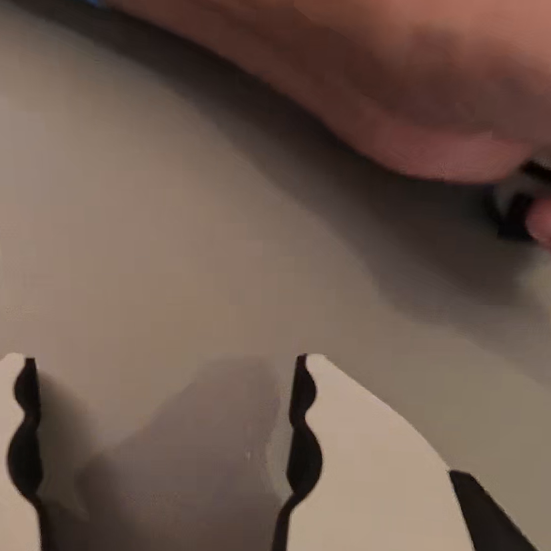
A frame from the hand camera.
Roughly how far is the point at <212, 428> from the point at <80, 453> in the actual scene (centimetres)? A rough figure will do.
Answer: Approximately 4 centimetres.
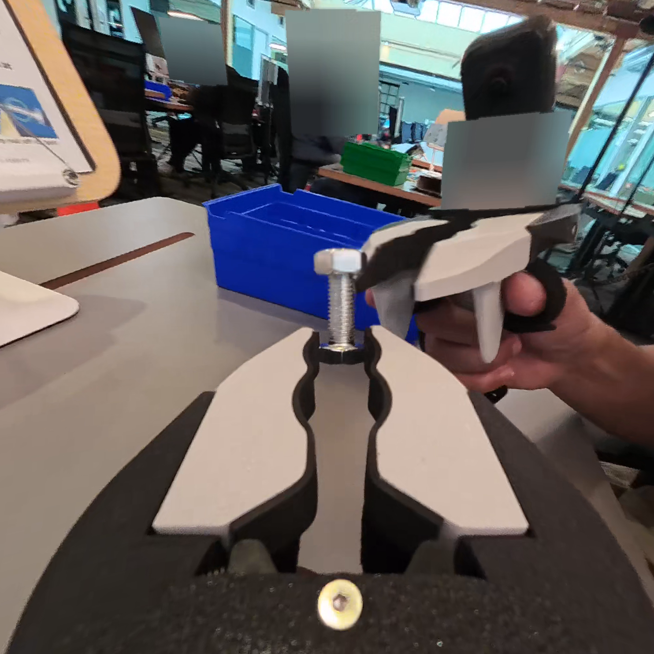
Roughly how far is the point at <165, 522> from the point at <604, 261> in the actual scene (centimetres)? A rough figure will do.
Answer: Approximately 487 centimetres.
